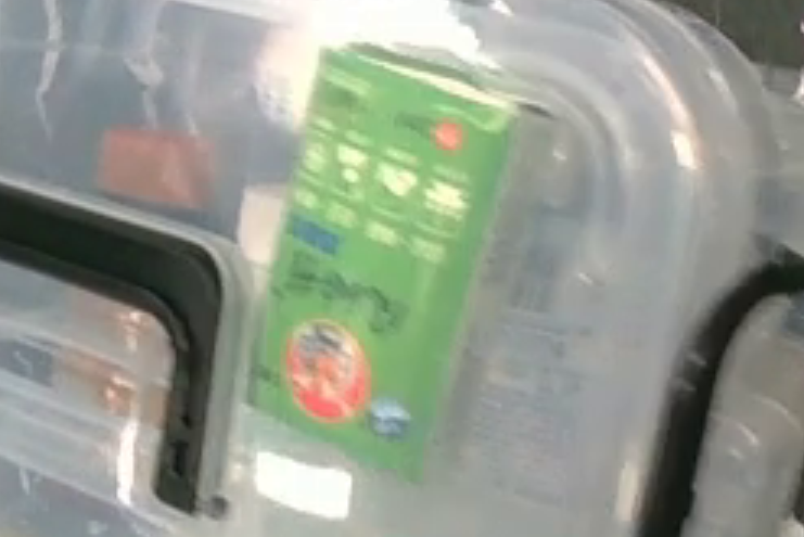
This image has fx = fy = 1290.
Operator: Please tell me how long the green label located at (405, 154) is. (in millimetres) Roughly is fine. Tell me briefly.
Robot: It comes to about 56mm.
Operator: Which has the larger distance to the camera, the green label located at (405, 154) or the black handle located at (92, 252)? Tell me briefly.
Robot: That would be the black handle.
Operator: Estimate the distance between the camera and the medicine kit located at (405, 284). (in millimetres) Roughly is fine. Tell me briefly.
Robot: Roughly 176mm.
